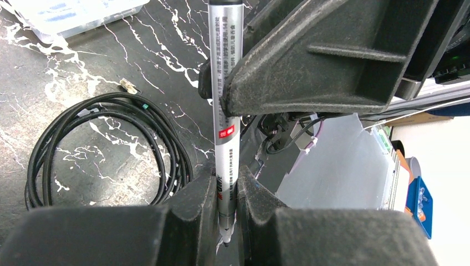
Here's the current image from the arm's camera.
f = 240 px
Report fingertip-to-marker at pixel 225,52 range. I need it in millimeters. About 86 mm from the marker at pixel 225,52.
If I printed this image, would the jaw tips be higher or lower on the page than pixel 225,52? The jaw tips are lower in the image.
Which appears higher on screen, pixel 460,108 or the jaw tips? Pixel 460,108 is higher in the image.
